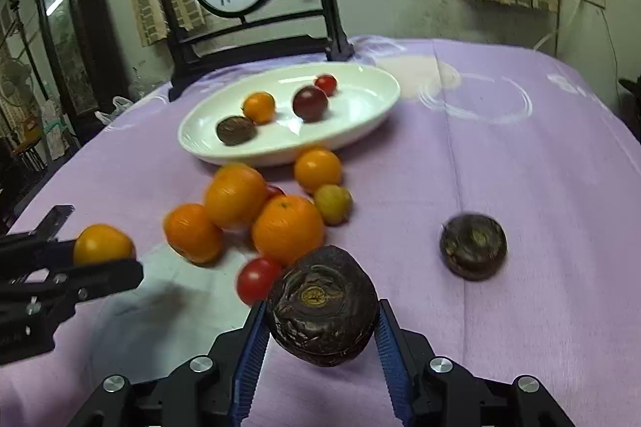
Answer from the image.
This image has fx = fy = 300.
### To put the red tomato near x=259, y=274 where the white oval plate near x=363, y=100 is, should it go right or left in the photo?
Right

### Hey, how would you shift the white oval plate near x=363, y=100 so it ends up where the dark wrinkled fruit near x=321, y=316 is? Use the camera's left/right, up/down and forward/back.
Left by 4.9 cm, down by 18.5 cm and back by 22.9 cm

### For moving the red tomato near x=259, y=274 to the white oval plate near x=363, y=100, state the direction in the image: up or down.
Up

